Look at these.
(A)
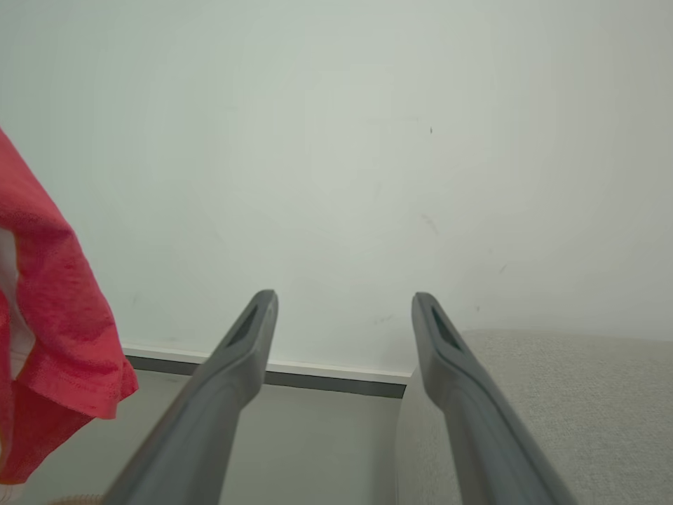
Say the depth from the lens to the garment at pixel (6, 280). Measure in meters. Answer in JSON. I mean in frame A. {"estimate_m": 0.183}
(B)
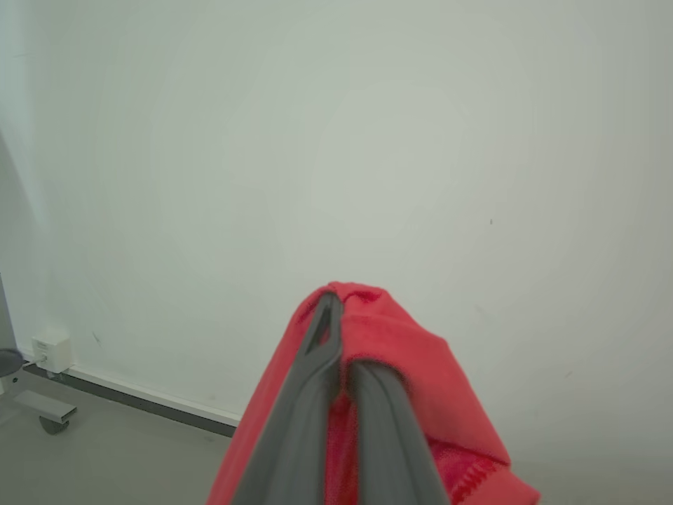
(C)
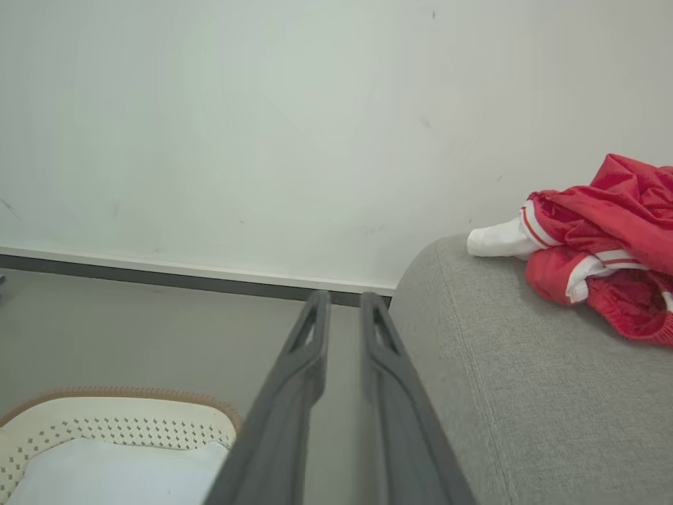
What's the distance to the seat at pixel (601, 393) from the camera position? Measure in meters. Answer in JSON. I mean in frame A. {"estimate_m": 0.318}
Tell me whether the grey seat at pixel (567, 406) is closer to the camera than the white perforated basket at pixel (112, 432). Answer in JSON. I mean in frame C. {"estimate": true}
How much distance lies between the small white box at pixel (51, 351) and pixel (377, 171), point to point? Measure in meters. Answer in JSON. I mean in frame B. {"estimate_m": 0.947}
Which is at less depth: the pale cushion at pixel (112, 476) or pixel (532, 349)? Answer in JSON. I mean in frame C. {"estimate": "pixel (532, 349)"}
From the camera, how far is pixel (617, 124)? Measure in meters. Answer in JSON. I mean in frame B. {"estimate_m": 0.475}
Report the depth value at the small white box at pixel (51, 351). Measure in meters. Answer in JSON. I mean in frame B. {"estimate_m": 0.873}
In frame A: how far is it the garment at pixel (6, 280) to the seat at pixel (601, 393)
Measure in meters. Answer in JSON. {"estimate_m": 0.482}
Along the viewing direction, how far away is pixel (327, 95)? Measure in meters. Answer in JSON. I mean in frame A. {"estimate_m": 0.615}
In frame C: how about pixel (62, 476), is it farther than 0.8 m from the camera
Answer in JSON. {"estimate": false}
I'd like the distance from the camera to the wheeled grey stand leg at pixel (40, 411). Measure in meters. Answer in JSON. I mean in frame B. {"estimate_m": 0.758}
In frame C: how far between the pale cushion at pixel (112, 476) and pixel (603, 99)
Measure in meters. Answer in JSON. {"estimate_m": 0.945}
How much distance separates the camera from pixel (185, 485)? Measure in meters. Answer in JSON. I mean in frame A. {"estimate_m": 0.056}
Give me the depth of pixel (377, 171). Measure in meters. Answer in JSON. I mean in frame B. {"estimate_m": 0.592}
